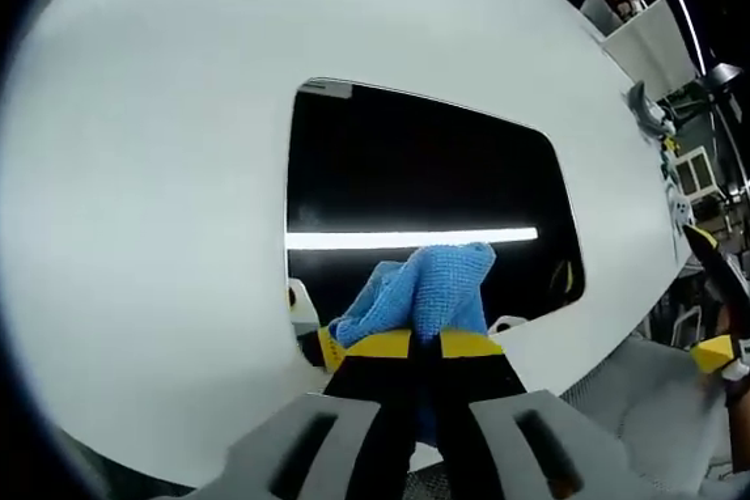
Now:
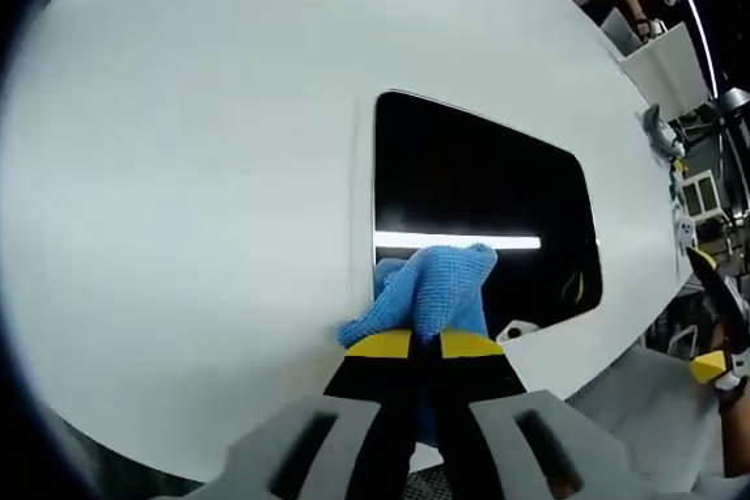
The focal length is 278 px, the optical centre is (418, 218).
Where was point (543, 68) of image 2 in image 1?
[513, 50]
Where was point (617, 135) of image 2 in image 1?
[600, 115]
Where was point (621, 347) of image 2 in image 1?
[616, 339]
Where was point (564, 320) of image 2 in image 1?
[551, 311]
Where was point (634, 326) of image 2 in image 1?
[632, 316]
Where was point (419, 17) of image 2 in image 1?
[371, 10]
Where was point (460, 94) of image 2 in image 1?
[412, 81]
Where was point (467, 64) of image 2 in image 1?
[422, 51]
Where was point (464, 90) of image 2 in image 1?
[416, 77]
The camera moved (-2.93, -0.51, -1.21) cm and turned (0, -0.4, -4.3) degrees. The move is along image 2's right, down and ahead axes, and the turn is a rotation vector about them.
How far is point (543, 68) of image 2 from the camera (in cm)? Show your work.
Same point in image 1: (513, 50)
Lens distortion: too large to triangulate
Depth by eye ≈ 31.5 cm
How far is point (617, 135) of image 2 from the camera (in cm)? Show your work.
Same point in image 1: (600, 115)
Lens distortion: too large to triangulate
Depth by eye ≈ 40.3 cm
